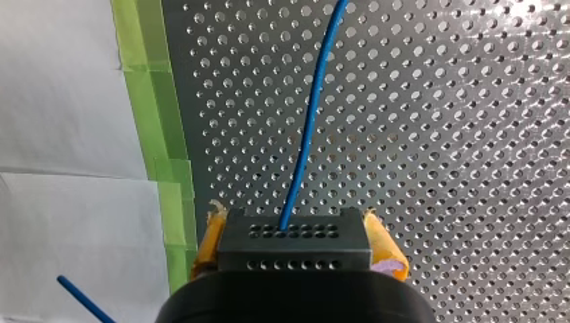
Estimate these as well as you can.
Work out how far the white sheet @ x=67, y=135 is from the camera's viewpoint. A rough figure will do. About 45cm.
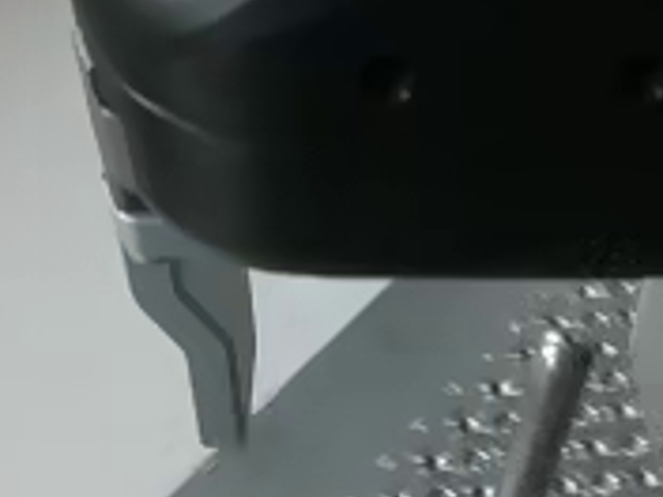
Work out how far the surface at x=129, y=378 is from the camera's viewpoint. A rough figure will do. About 42cm.
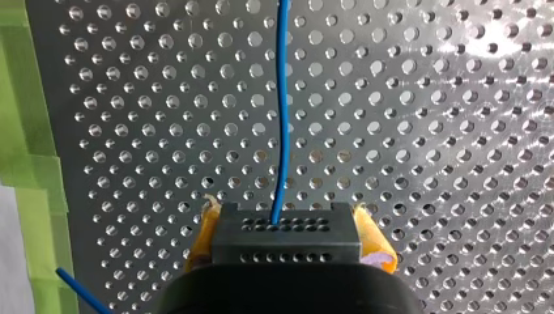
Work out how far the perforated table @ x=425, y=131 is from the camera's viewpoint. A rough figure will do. About 27cm.
